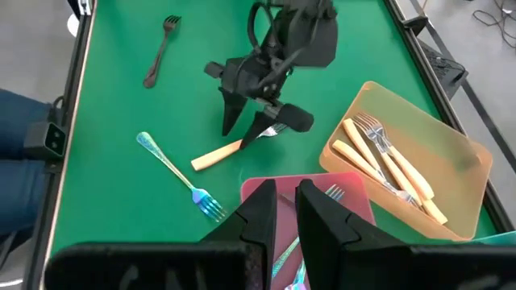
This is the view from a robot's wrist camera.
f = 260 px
What side-to-side motion aligns the claw with the pink tray at 348,181? 12.7 cm right.
What side-to-side motion aligns the claw with the shiny blue-teal fork at 208,205? 9.5 cm left.
What distance along the pointing axis separates the jaws from the shiny blue-teal fork at 208,205? 25.9 cm in the pointing direction.
Robot, how far up or down in your own frame do you need to shift to line up with the shiny blue-teal fork at 208,205? That's 17.7 cm down, gripper frame.
What forward distance along the tool axis separates the fingertips from the pink tray at 348,181? 27.2 cm or so.
